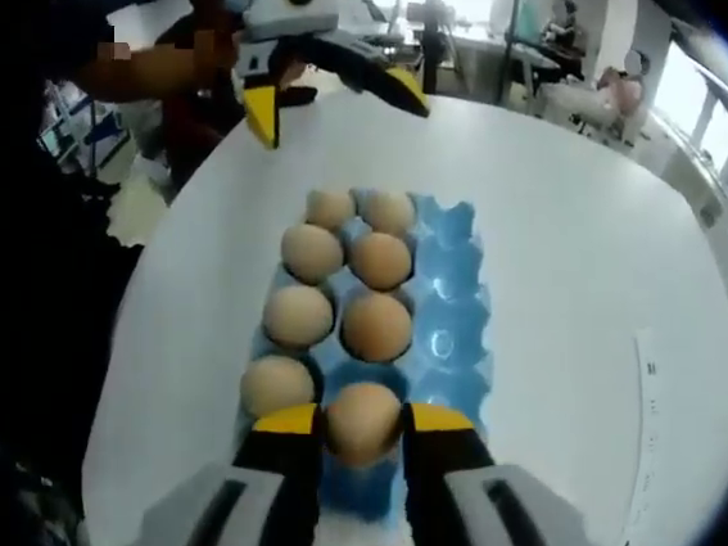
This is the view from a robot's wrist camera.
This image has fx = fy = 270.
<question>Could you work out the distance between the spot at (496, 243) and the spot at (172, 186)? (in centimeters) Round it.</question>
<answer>about 85 centimeters</answer>
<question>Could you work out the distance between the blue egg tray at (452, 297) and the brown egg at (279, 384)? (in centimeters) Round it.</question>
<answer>about 12 centimeters</answer>
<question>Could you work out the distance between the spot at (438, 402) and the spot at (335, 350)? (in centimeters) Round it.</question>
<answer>about 7 centimeters</answer>
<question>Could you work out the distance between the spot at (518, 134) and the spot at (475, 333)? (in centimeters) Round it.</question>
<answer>about 38 centimeters</answer>
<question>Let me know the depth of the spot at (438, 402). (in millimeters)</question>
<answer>about 142 millimeters</answer>
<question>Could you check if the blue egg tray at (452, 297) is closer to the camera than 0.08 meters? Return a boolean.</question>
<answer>false</answer>
